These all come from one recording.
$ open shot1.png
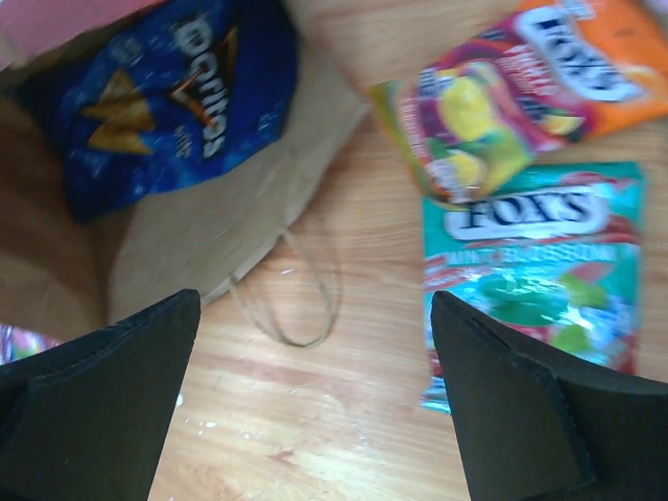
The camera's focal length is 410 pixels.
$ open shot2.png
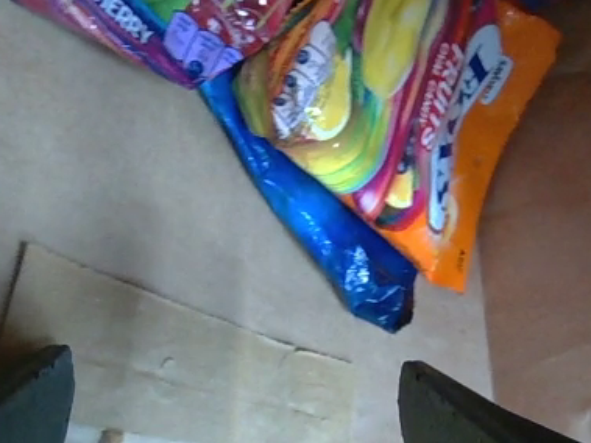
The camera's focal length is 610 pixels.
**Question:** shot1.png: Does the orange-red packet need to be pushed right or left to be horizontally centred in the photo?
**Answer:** left

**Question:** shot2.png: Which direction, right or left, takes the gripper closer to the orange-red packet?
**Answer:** right

